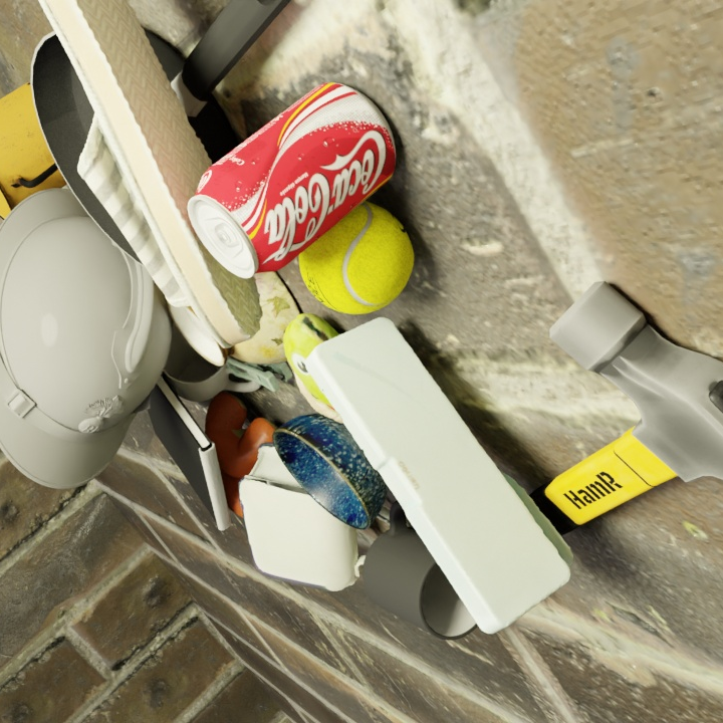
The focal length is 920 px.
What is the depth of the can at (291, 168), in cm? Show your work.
Edge pixels: (204, 247), (382, 112)
Physical size ≈ 11.8 cm
Size in the image = √((382 - 204)² + (247 - 112)²) = 223 px
Depth = focal length · physical size / size in the image = 920 · 11.8 / 223 = 48.7 cm
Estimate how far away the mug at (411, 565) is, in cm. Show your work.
Edge pixels: (391, 508), (471, 631)
Physical size ≈ 12.8 cm
Size in the image = √((471 - 391)² + (631 - 508)²) = 147 px
Depth = focal length · physical size / size in the image = 920 · 12.8 / 147 = 80.1 cm
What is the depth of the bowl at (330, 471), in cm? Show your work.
Edge pixels: (292, 418), (372, 524)
Physical size ≈ 11.5 cm
Size in the image = √((372 - 292)² + (524 - 418)²) = 133 px
Depth = focal length · physical size / size in the image = 920 · 11.5 / 133 = 79.5 cm
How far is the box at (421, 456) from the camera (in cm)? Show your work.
Edge pixels: (337, 336), (530, 609)
Physical size ≈ 21.2 cm
Size in the image = √((530 - 337)² + (609 - 336)²) = 334 px
Depth = focal length · physical size / size in the image = 920 · 21.2 / 334 = 58.4 cm
